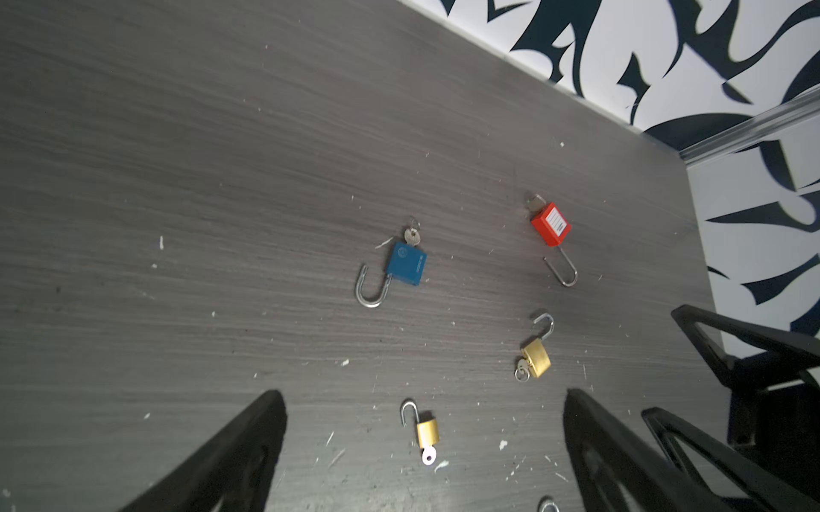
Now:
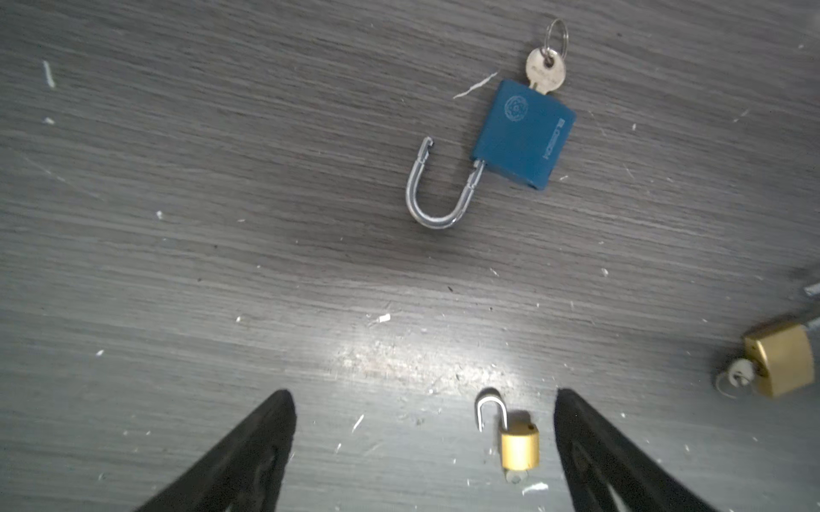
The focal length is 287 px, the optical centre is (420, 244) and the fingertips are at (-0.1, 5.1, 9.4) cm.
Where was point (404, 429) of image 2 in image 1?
[359, 438]
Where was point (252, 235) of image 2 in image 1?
[269, 321]
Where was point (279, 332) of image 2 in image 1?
[281, 380]
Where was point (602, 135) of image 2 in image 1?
[440, 261]
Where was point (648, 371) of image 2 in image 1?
[484, 375]
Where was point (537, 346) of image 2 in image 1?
[428, 368]
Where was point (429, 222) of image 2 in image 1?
[367, 305]
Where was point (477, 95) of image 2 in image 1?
[385, 247]
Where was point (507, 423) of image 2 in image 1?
[419, 419]
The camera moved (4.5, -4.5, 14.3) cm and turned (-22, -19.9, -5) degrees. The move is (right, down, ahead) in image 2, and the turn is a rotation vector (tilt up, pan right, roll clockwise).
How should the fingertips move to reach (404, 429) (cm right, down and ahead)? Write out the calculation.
Same point in image 1: (359, 438)
Lens distortion: small
Corrected for the turn = (359, 438) rotated by (22, 19.9, 5) degrees = (453, 302)
Parallax in y = 302 - 429 = -127 px
Pixels from centre = 302 - 244 = 58 px
Depth = (focal length * move down - pixels from centre * move ahead) / parallax = (287 * (-4.5) - 58 * 14.3) / (-127) = (-1291.5 - 829.4) / (-127) = -2120.9 / (-127) = 16.7 cm
Right of the camera: about -1.0 cm
Down from the camera: about 10.1 cm
Offset = (right, down, depth) - fingertips = (-1.0, 10.1, 16.7) - (-0.1, 5.1, 9.4) = (-0.9, 5.0, 7.3) cm
Would closing now pinch that exact spot? no
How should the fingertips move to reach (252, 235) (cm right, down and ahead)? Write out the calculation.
Same point in image 1: (269, 321)
Lens distortion: small
Corrected for the turn = (269, 321) rotated by (22, 19.9, 5) degrees = (382, 198)
Parallax in x = 382 - 252 = 130 px
Pixels from centre = 382 - 420 = -38 px
Depth = (focal length * move right - pixels from centre * move ahead) / parallax = (287 * 4.5 - (-38) * 14.3) / 130 = (1291.5 - (-543.4)) / 130 = 1834.9 / 130 = 14.1 cm
Right of the camera = (x - centre x) * depth / focal length = (252 - 420) * 14.1 / 287 = -8.3 cm
Down from the camera = (y - centre y) * depth / focal length = (235 - 244) * 14.1 / 287 = -0.4 cm
Offset = (right, down, depth) - fingertips = (-8.3, -0.4, 14.1) - (-0.1, 5.1, 9.4) = (-8.2, -5.5, 4.7) cm
Would closing now pinch that exact spot? no
